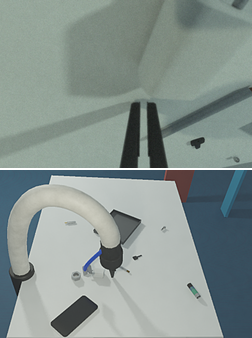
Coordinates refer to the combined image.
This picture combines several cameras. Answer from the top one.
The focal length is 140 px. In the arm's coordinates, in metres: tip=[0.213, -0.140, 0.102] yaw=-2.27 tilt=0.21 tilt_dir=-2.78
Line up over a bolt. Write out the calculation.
Bolt: pixel (236, 159)
Spot straight below the gripper: (142, 100)
Gap right in the picture ≈ 0.225 m
Gap up in the picture ≈ -0.285 m
Picture right, in the arm's axes = (cos(yaw), sin(yaw)) = (cos(-2.27), sin(-2.27)) = (-0.644, -0.765)
Picture up, in the arm's axes = (-sin(yaw), cos(yaw)) = (0.765, -0.644)
Move = gap right × picture right + gap up × picture up = 0.225 × (-0.644, -0.765) + (-0.285) × (0.765, -0.644) = (-0.363, 0.011) m
New position = tip + move = (0.213, -0.140) + (-0.363, 0.011) = (-0.150, -0.129) m
Length of the move = √((-0.363)² + 0.011²) = 0.363 m
Lined up before the move (within 0.02 m)? 0.363 ≥ 0.02, so no
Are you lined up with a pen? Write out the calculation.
Pen: pixel (211, 110)
Spot straight below the gripper: (142, 100)
Gap right in the picture ≈ 0.062 m
Gap up in the picture ≈ -0.025 m
Picture right, in the arm's axes = (cos(yaw), sin(yaw)) = (cos(-2.27), sin(-2.27)) = (-0.644, -0.765)
Picture up, in the arm's axes = (-sin(yaw), cos(yaw)) = (0.765, -0.644)
Move = gap right × picture right + gap up × picture up = 0.062 × (-0.644, -0.765) + (-0.025) × (0.765, -0.644) = (-0.059, -0.031) m
New position = tip + move = (0.213, -0.140) + (-0.059, -0.031) = (0.154, -0.171) m
Length of the move = √((-0.059)² + (-0.031)²) = 0.067 m
Lined up (within 0.02 m)? 0.067 ≥ 0.02, so no
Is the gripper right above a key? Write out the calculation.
Key: pixel (197, 142)
Spot straight below the gripper: (142, 100)
Gap right in the picture ≈ 0.078 m
Gap up in the picture ≈ -0.116 m
Picture right, in the arm's axes = (cos(yaw), sin(yaw)) = (cos(-2.27), sin(-2.27)) = (-0.644, -0.765)
Picture up, in the arm's axes = (-sin(yaw), cos(yaw)) = (0.765, -0.644)
Move = gap right × picture right + gap up × picture up = 0.078 × (-0.644, -0.765) + (-0.116) × (0.765, -0.644) = (-0.139, 0.015) m
New position = tip + move = (0.213, -0.140) + (-0.139, 0.015) = (0.074, -0.125) m
Length of the move = √((-0.139)² + 0.015²) = 0.140 m
Lined up (within 0.02 m)? 0.140 ≥ 0.02, so no
